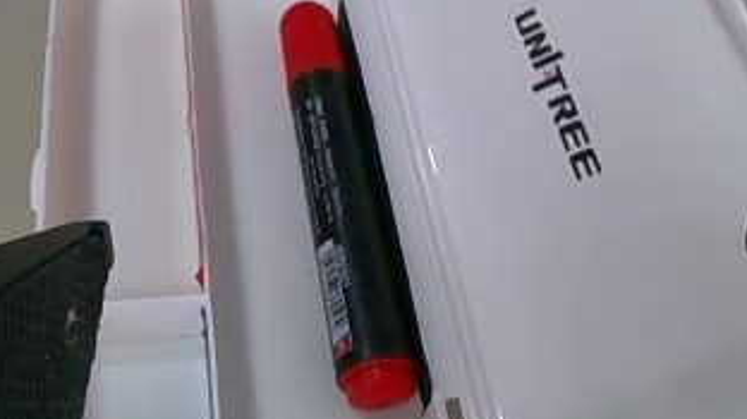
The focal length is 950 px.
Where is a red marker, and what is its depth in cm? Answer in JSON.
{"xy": [341, 207], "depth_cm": 23.2}
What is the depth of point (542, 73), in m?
0.228
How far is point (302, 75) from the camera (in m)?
0.260
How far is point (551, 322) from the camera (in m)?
0.204
